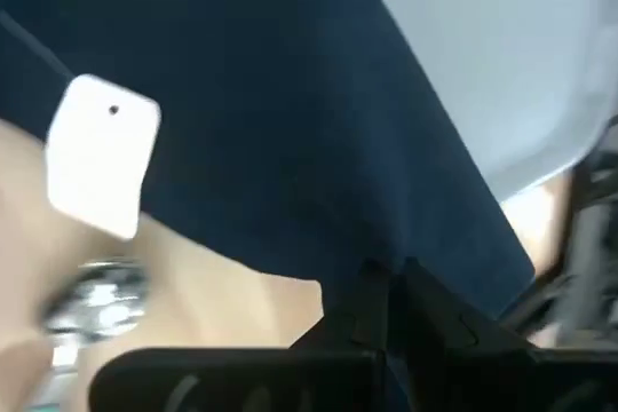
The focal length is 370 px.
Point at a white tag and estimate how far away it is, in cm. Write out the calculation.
Pixel: (102, 135)
Edges: (47, 144), (147, 165)
Apparent size = √((147 − 47)² + (165 − 144)²) = 102 px
Real size ≈ 3.2 cm
Depth = focal length × real size / apparent size = 370 × 3.2 / 102 = 11.6 cm
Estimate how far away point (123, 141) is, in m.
0.121
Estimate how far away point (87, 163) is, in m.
0.124
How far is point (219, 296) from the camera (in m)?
0.210
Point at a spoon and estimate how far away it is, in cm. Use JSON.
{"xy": [94, 310], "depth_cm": 16.5}
